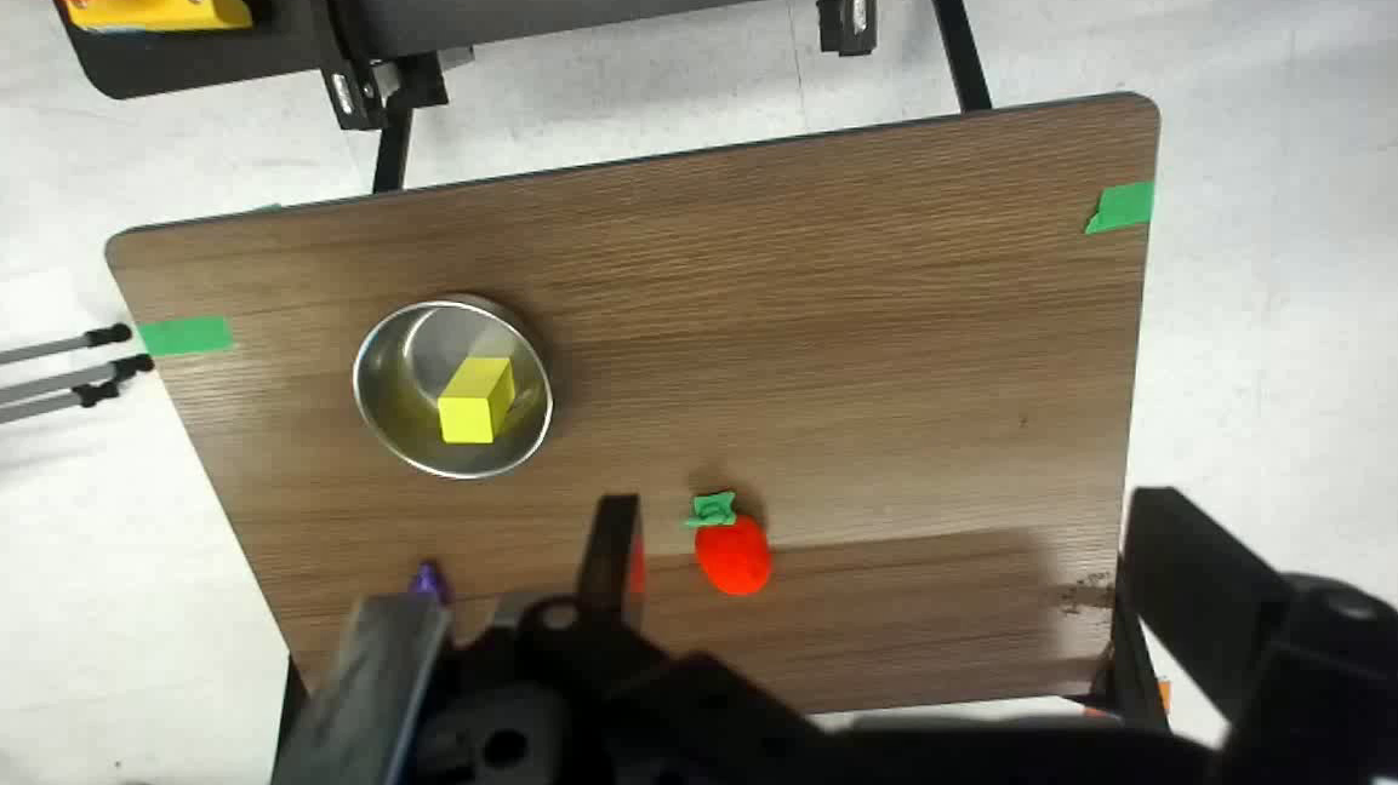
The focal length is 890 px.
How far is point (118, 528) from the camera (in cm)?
151.5
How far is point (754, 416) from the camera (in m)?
0.59
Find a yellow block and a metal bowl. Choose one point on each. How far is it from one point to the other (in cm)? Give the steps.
Yellow block: at (477, 395), depth ≈ 53.6 cm
Metal bowl: at (450, 328), depth ≈ 56.7 cm
Offset in the image plane ≈ 5.1 cm
Depth offset = 56.7 − 53.6 = 3.1 cm
Straight-line distance = √(offset in the image plane² + depth offset²) = √(5.1² + 3.1²) = 6.0 cm
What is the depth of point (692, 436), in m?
0.60
